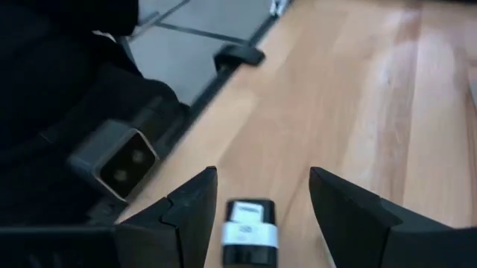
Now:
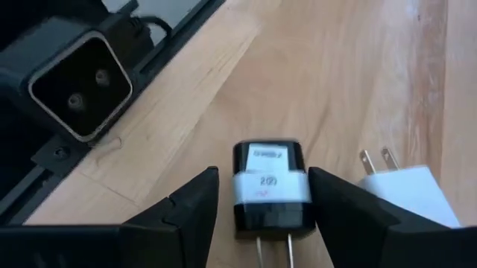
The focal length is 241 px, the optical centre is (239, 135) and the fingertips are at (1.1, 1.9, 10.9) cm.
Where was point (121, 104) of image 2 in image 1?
[148, 172]
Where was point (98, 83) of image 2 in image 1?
[134, 160]
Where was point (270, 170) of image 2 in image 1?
[249, 222]
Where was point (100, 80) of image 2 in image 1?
[136, 158]
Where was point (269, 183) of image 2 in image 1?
[247, 231]
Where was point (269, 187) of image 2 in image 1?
[246, 234]
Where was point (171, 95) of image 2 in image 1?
[186, 161]
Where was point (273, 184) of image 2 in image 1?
[249, 232]
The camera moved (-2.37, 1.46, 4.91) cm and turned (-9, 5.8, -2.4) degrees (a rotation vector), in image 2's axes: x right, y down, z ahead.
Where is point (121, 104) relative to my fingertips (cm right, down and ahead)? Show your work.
In image 1: (148, 172)
Lens distortion: small
Corrected for the turn = (148, 172) rotated by (9, -5.8, 2.4) degrees = (119, 130)
Shift in y = 130 - 104 = 26 px
Pixels from centre = 130 - 135 = -5 px
Depth = (focal length * move down - pixels from centre * move ahead) / shift = (241 * 1.46 - (-5) * 4.91) / 26 = (351.86 - (-24.55)) / 26 = 376.41 / 26 = 14.5 cm
Right of the camera = (x - centre x) * depth / focal length = (121 - 239) * 14.5 / 241 = -7.1 cm
Down from the camera = (y - centre y) * depth / focal length = (104 - 135) * 14.5 / 241 = -1.9 cm
Offset = (right, down, depth) - fingertips = (-7.1, -1.9, 14.5) - (1.1, 1.9, 10.9) = (-8.2, -3.8, 3.6) cm
Between the fingers? no
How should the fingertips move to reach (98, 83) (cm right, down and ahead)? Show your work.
In image 1: (134, 160)
Lens distortion: small
Corrected for the turn = (134, 160) rotated by (9, -5.8, 2.4) degrees = (104, 117)
Shift in y = 117 - 83 = 34 px
Pixels from centre = 117 - 135 = -18 px
Depth = (focal length * move down - pixels from centre * move ahead) / shift = (241 * 1.46 - (-18) * 4.91) / 34 = (351.86 - (-88.38)) / 34 = 440.24 / 34 = 12.9 cm
Right of the camera = (x - centre x) * depth / focal length = (98 - 239) * 12.9 / 241 = -7.5 cm
Down from the camera = (y - centre y) * depth / focal length = (83 - 135) * 12.9 / 241 = -2.8 cm
Offset = (right, down, depth) - fingertips = (-7.5, -2.8, 12.9) - (1.1, 1.9, 10.9) = (-8.6, -4.7, 2.0) cm
Between the fingers? no
